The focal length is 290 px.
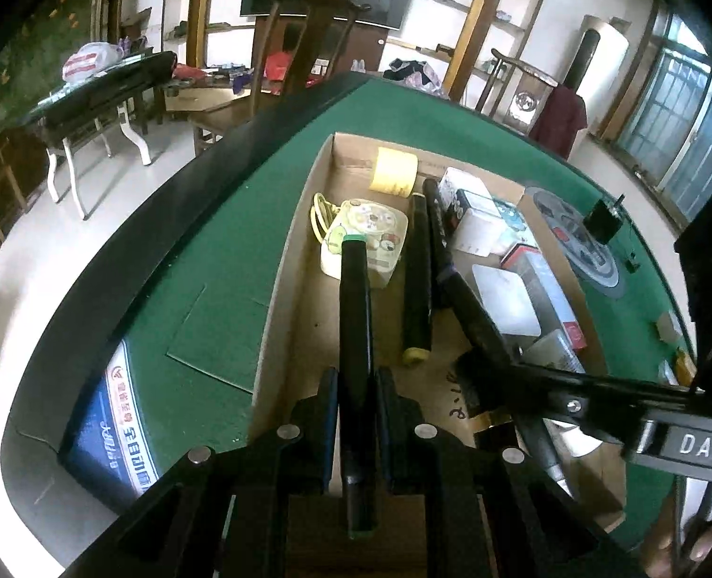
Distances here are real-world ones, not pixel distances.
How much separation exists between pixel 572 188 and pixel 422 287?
1.797 ft

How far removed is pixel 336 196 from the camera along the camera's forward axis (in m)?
0.22

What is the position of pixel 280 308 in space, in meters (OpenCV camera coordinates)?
(-0.032, 0.008, 0.119)

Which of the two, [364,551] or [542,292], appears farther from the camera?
[542,292]

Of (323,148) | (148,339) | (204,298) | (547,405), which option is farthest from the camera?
(323,148)

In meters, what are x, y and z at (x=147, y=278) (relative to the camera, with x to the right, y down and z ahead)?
(-0.123, -0.008, 0.140)

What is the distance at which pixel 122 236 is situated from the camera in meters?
0.15

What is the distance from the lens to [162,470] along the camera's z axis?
88mm

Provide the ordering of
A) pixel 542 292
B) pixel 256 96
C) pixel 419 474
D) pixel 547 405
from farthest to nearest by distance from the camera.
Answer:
pixel 256 96 → pixel 542 292 → pixel 547 405 → pixel 419 474

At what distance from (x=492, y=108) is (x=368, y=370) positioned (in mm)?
2107

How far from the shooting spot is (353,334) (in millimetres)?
120

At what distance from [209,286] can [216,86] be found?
224.2 cm

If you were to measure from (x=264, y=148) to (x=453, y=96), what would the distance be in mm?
2037

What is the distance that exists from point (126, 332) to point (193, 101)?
2350mm

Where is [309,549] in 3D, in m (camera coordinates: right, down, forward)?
(-0.019, 0.104, 0.081)

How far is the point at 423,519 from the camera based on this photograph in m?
0.10

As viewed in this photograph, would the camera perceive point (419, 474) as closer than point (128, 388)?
Yes

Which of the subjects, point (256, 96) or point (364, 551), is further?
point (256, 96)

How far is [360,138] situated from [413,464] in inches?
9.20

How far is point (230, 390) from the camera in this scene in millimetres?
120

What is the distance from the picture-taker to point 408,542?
0.09 m

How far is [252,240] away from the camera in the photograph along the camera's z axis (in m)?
0.18

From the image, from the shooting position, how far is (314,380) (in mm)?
129
